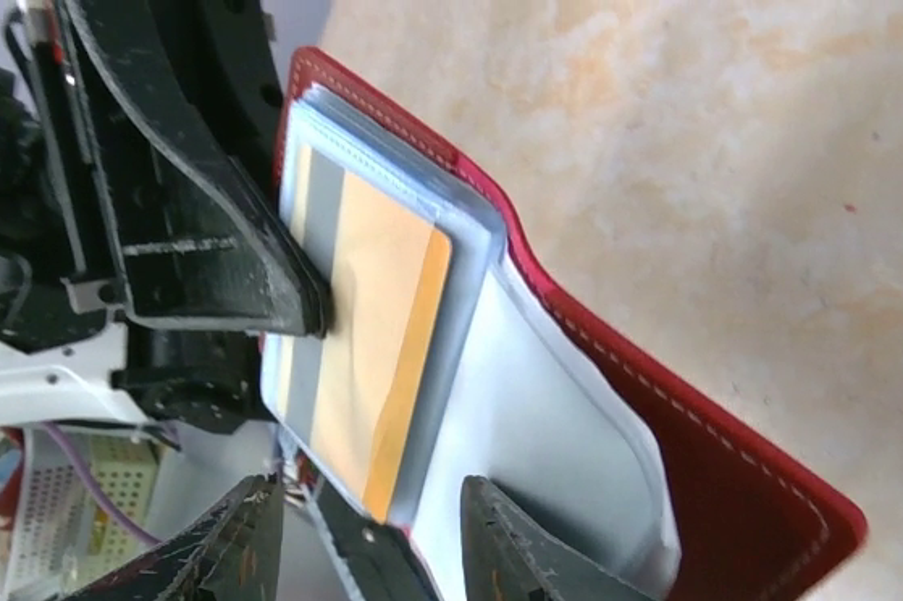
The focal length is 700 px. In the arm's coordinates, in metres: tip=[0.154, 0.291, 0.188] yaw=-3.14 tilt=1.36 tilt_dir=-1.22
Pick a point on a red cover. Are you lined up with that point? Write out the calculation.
Red cover: pixel (771, 529)
Going straight down, the gripper lands at: (795, 534)
Offset right in the picture ≈ 0.064 m, ignoring height (the point only appears left of the landing spot because of the viewpoint)
Offset up in the picture ≈ -0.012 m
Picture right, in the arm's axes = (cos(yaw), sin(yaw)) = (cos(-3.14), sin(-3.14)) = (-1.000, -0.002)
Picture up, in the arm's axes = (-sin(yaw), cos(yaw)) = (0.002, -1.000)
Move = offset right · picture right + offset up · picture up = 0.064 · (-1.000, -0.002) + (-0.012) · (0.002, -1.000) = (-0.064, 0.012) m
Goal = tip + move = (0.154, 0.291) + (-0.064, 0.012) = (0.090, 0.303) m
Distance to move = √((-0.064)² + 0.012²) = 0.065 m
Lined up (within 0.02 m)? 0.065 ≥ 0.02, so no
